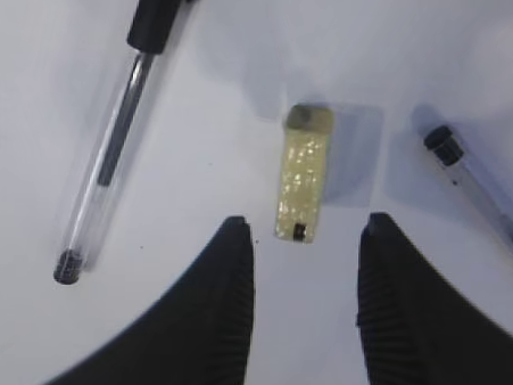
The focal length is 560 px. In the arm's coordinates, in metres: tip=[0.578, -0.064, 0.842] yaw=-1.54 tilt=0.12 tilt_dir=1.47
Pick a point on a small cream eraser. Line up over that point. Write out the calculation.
Small cream eraser: at (304, 171)
Going straight down, the gripper lands at: (312, 172)
Error right in the image ≈ -0.002 m
Error up in the image ≈ 0.000 m
Image right, in the arm's axes = (cos(yaw), sin(yaw)) = (cos(-1.54), sin(-1.54)) = (0.031, -1.000)
Image up, in the arm's axes = (-sin(yaw), cos(yaw)) = (1.000, 0.031)
Move = error right × image right + error up × image up = -0.002 × (0.031, -1.000) + 0.000 × (1.000, 0.031) = (0.000, 0.002) m
New position = tip + move = (0.578, -0.064) + (0.000, 0.002) = (0.578, -0.062) m
Distance to move = √(0.000² + 0.002²) = 0.002 m
Already lined up (within 0.02 m)? 0.002 < 0.02, so yes
